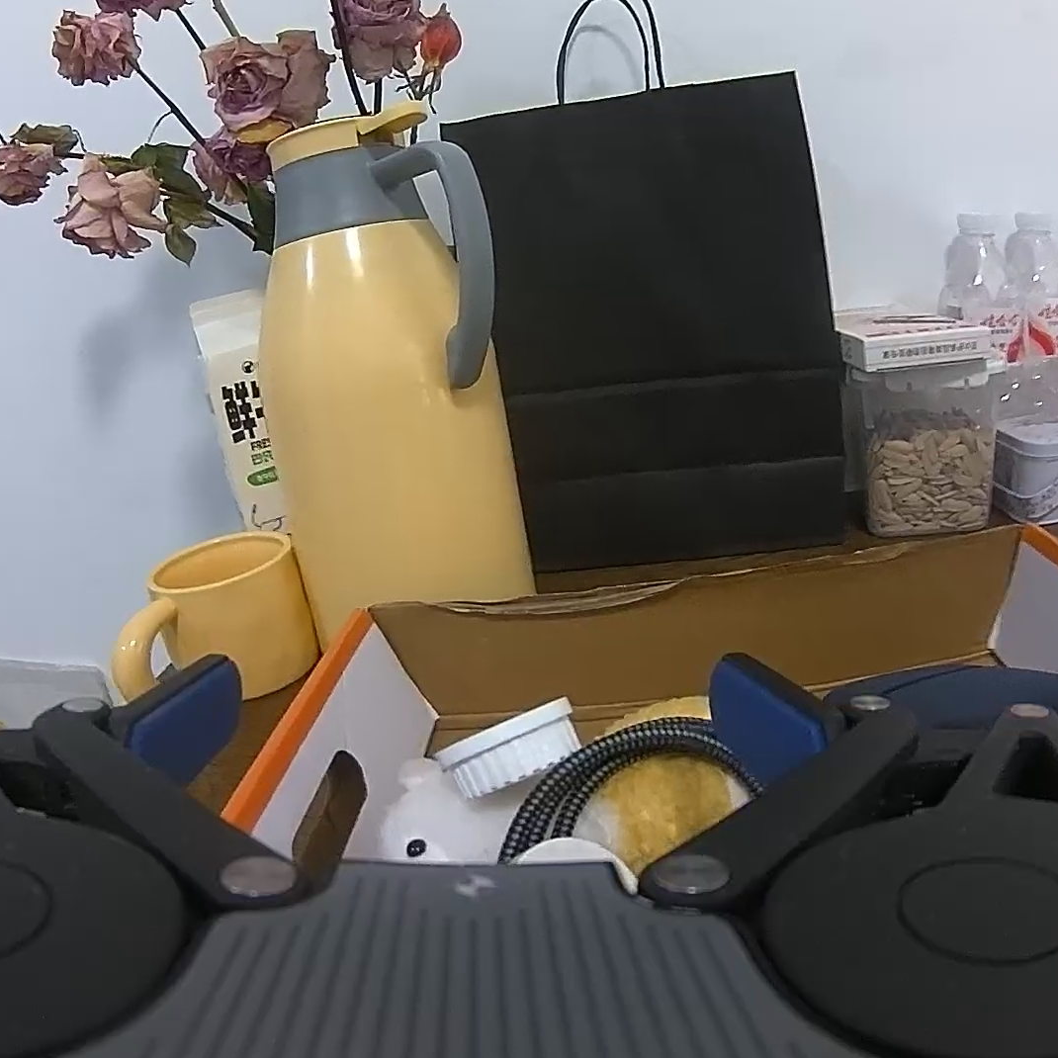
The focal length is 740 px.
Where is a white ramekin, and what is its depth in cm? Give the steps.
Pixel: (507, 746)
Opposite edges: (452, 779), (573, 725)
Size in the image = √((573 - 452)² + (779 - 725)²) = 133 px
True size ≈ 3.6 cm
Depth = focal length · true size / size in the image = 740 · 3.6 / 133 = 20.0 cm
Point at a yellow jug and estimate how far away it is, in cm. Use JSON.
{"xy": [384, 373], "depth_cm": 37.0}
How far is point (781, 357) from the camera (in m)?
0.455
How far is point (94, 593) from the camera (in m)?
0.788
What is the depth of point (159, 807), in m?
0.069
